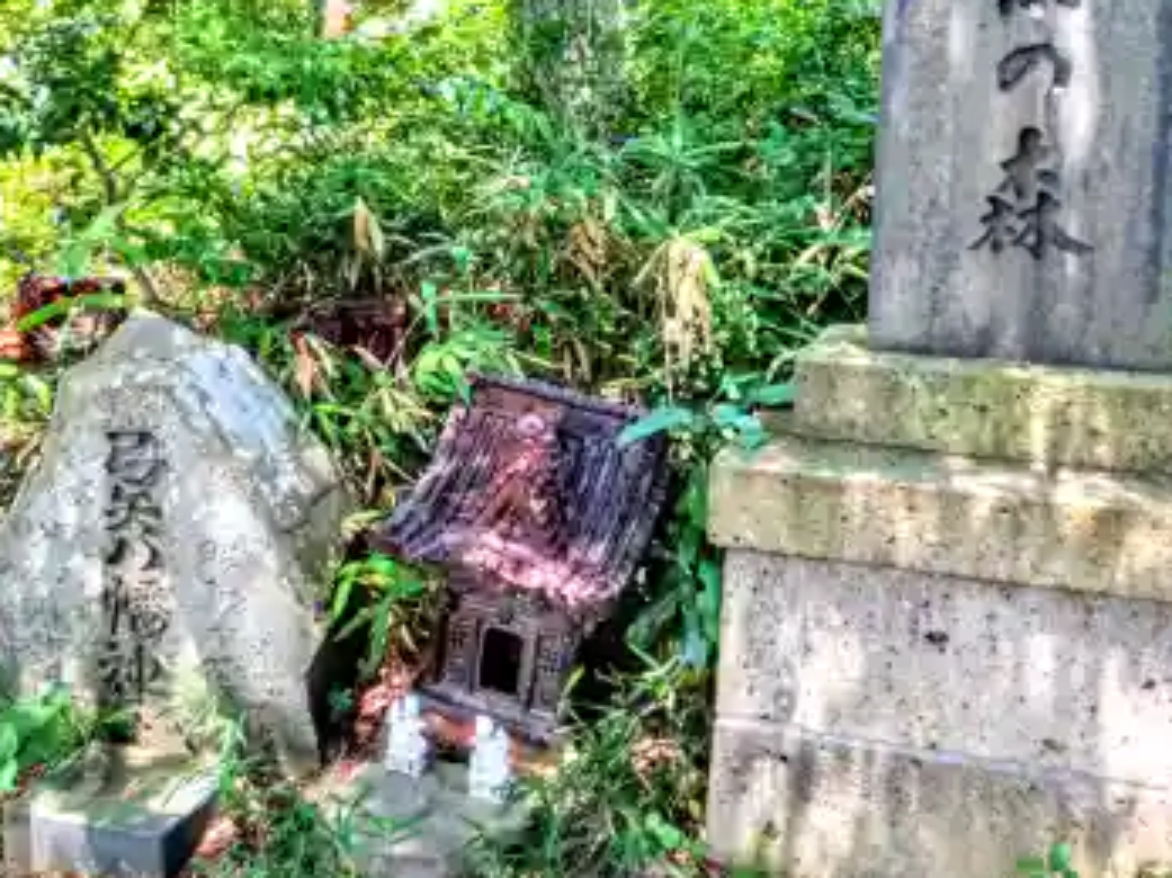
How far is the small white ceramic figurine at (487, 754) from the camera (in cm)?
247.1
